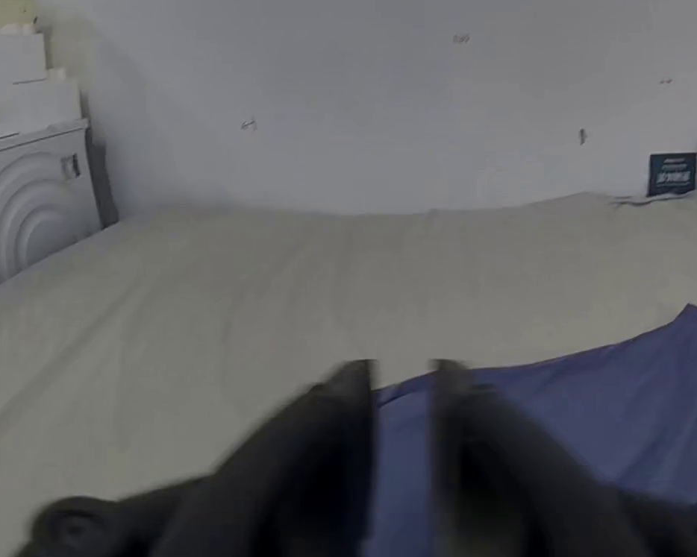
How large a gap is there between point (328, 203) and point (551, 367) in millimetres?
898

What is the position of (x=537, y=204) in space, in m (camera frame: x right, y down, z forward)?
(0.512, -0.187, 1.056)

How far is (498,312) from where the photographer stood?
0.617 metres

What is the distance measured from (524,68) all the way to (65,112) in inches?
57.77

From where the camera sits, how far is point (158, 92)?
1223mm

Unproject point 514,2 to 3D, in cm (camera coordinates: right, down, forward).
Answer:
(43.1, -71.4, 88.1)

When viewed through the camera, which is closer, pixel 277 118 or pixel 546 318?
pixel 546 318

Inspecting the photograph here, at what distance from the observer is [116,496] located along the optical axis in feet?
1.235

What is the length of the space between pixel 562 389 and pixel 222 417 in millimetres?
397

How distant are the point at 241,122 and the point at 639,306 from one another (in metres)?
1.142

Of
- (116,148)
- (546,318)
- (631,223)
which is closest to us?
(546,318)

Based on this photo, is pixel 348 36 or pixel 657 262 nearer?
pixel 657 262

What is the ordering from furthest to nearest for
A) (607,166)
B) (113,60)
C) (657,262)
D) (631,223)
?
(113,60)
(607,166)
(631,223)
(657,262)

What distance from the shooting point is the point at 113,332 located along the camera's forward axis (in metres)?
0.656

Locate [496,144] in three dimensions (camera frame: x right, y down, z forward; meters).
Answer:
(0.407, -0.362, 1.069)

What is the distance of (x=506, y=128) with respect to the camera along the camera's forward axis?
104.4cm

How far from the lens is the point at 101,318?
69.6 centimetres

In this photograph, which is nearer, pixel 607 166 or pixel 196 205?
pixel 607 166

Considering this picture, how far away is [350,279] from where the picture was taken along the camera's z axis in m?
0.781

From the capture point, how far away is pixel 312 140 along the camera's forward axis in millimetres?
1181

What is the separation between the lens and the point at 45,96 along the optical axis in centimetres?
106.8

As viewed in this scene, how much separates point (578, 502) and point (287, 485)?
0.049 meters

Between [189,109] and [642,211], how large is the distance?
4.443 feet
